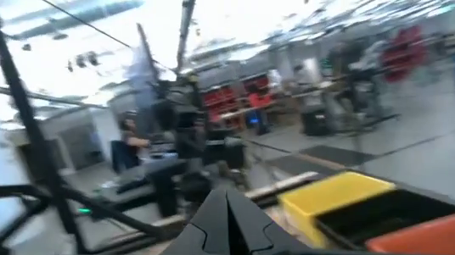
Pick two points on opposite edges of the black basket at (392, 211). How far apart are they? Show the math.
True size: about 18.5 cm
Edge pixels: (327, 237), (438, 199)
Apparent size = sqrt((438 - 327)^2 + (237 - 199)^2) = 117 px
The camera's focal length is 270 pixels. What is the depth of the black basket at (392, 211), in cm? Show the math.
Depth = focal length * true size / apparent size = 270 * 18.5 / 117 = 42.7 cm
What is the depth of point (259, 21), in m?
4.32
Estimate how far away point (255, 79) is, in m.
4.48
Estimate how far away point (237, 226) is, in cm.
7.6
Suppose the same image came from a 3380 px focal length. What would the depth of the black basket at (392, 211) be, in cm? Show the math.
Depth = focal length * true size / apparent size = 3380 * 18.5 / 117 = 534.4 cm
